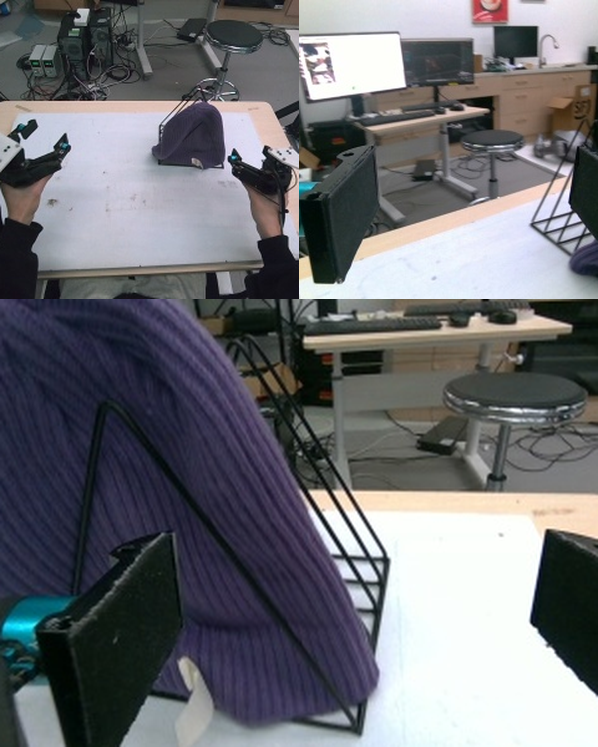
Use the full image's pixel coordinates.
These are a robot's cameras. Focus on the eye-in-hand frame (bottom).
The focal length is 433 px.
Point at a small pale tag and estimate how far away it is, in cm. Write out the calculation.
Position in the image: (191, 710)
Edges: (193, 745), (197, 669)
Span in pixels = sqrt((197 - 193)^2 + (745 - 669)^2) = 76 px
True span ≈ 4.3 cm
Depth = focal length * true span / span in pixels = 433 * 4.3 / 76 = 24.5 cm
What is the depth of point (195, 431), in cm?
17.1
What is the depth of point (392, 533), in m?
0.399
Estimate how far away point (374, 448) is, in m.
2.191
